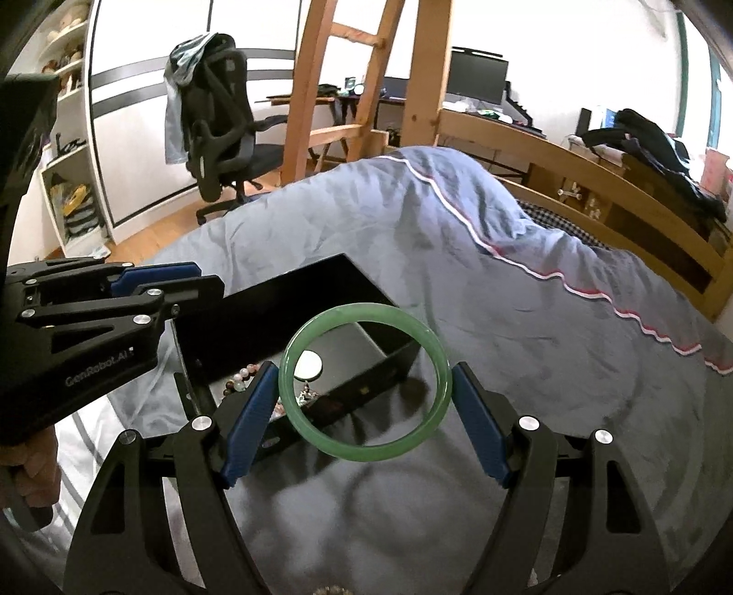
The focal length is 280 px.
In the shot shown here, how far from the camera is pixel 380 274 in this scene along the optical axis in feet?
1.073

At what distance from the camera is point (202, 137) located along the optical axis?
97.1cm

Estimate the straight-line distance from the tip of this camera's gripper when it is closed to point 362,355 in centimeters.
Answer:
13.9

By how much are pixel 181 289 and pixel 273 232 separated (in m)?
0.215

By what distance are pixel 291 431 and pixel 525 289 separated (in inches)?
12.75

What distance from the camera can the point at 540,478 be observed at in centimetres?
4.7

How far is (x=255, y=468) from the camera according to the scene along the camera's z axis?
0.581 feet

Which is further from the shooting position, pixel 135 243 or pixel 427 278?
pixel 135 243

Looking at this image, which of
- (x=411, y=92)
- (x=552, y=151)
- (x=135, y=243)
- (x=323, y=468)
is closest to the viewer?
(x=323, y=468)

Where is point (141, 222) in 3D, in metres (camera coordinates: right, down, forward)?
(-1.508, -0.495, 1.401)

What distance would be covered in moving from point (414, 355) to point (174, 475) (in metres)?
0.195

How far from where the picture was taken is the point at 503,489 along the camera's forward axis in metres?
0.166

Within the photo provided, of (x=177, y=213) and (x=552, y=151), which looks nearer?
(x=552, y=151)

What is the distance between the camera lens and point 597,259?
15.49 inches

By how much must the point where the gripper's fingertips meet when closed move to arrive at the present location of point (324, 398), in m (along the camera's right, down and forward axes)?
(-0.028, 0.028, 0.040)

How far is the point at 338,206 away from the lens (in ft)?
1.171

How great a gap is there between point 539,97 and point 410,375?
1879mm

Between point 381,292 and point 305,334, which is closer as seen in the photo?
point 305,334

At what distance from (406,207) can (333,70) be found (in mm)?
2148

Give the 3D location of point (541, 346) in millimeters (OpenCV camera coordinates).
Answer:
(192, 55, 266)

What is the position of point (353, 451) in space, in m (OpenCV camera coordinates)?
(-0.005, 0.059, 0.096)

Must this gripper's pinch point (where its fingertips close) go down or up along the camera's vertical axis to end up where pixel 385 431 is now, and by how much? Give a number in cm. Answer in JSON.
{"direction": "down", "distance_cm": 7.3}

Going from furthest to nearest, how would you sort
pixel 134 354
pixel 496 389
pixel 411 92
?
pixel 411 92, pixel 496 389, pixel 134 354

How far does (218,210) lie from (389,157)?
4.514 feet

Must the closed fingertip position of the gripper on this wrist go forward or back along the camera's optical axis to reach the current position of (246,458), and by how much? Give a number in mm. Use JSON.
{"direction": "back", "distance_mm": 59}

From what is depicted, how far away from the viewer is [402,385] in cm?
24.7

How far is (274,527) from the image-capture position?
142mm
